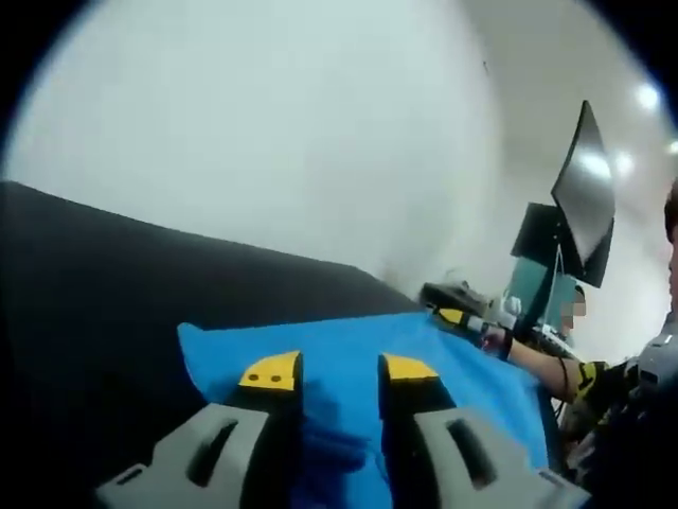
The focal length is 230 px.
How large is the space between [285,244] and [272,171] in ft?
0.599

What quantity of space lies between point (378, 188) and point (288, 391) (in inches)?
26.25

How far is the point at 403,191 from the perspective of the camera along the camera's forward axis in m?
0.758

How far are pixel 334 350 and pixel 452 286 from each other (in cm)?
156.9

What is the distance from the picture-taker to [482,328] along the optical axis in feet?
1.227

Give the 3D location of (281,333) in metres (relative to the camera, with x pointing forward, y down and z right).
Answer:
(0.202, 0.076, -0.061)

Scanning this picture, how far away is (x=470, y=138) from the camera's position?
3.091 feet

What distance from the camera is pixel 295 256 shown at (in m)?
0.530

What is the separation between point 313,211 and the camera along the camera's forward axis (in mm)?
551

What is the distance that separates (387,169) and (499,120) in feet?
4.754

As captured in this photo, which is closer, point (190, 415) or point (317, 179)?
point (190, 415)

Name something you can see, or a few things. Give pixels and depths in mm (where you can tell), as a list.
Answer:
- blue cloth (350,345): 232 mm
- black table (95,286)
- dark monitor (585,196)
- white wall (265,138): 383 mm

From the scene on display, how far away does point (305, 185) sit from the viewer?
50.2 centimetres

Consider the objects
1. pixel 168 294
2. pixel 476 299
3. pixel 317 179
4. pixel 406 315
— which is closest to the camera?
pixel 168 294

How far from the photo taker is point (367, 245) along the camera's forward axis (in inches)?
29.42

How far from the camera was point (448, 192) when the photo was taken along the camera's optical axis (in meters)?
0.985

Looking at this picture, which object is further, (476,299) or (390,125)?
(476,299)

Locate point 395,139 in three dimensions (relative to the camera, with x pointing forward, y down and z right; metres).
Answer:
(0.631, -0.367, 0.164)
